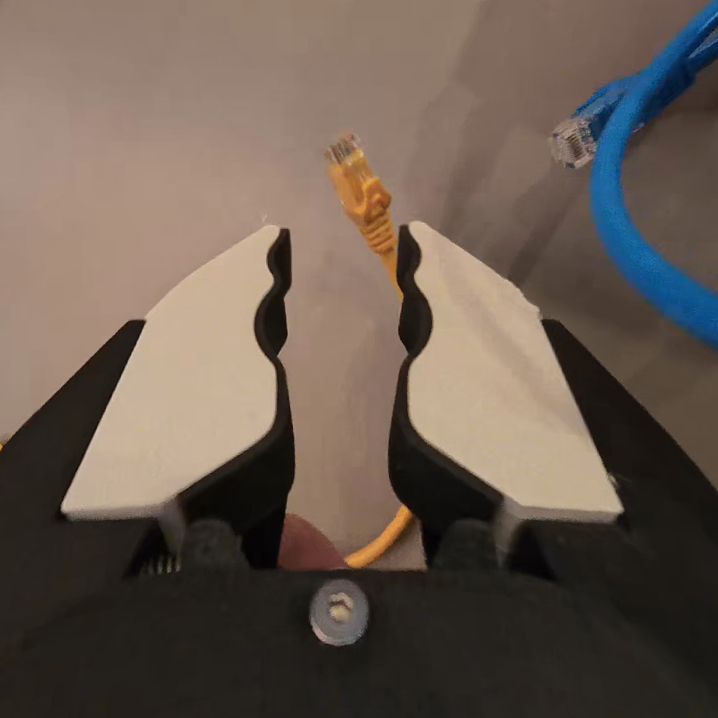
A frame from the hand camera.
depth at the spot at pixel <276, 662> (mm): 51
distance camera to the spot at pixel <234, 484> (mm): 70
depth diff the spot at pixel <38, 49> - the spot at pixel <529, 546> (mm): 155
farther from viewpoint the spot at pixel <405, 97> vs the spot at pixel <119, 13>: spot at pixel <119, 13>
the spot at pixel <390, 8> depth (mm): 161
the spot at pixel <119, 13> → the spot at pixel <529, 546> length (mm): 263
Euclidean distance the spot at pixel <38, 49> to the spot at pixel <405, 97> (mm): 199
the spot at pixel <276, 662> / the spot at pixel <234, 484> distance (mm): 24
